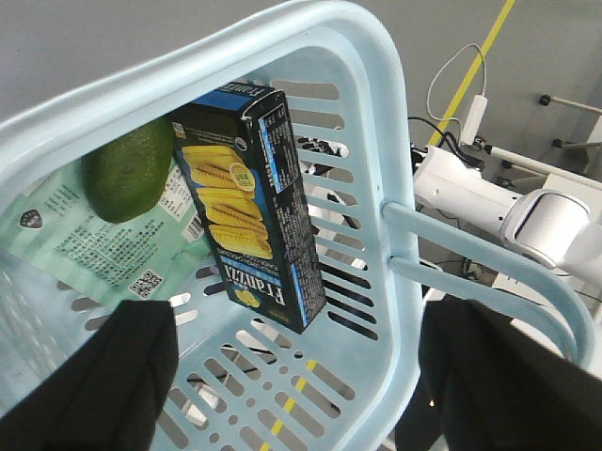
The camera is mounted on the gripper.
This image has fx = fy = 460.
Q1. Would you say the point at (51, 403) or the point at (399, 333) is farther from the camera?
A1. the point at (399, 333)

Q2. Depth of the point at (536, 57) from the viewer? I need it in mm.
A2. ~2449 mm

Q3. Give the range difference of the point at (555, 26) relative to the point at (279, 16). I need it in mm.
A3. ~2307 mm

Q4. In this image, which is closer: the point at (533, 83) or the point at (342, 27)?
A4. the point at (342, 27)

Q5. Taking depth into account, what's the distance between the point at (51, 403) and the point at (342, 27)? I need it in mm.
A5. ~187 mm

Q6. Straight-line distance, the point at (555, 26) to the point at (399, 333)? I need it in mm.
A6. ~2726 mm

